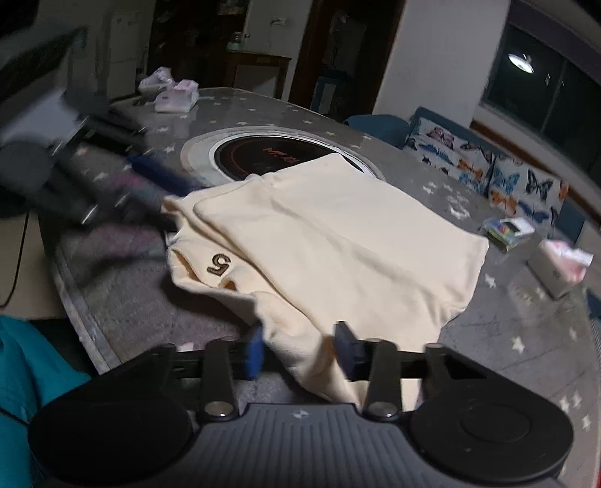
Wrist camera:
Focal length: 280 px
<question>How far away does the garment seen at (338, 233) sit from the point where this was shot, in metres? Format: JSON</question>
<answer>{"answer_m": 0.273}</answer>
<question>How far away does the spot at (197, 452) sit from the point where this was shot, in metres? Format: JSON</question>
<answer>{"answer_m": 0.040}</answer>
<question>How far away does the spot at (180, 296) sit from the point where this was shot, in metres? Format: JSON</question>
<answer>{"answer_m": 0.186}</answer>
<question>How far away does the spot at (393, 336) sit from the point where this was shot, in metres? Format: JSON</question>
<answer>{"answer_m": 0.176}</answer>
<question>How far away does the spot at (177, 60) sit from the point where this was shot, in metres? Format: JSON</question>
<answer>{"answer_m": 2.628}</answer>
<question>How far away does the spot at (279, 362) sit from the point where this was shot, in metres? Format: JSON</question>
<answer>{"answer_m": 0.157}</answer>
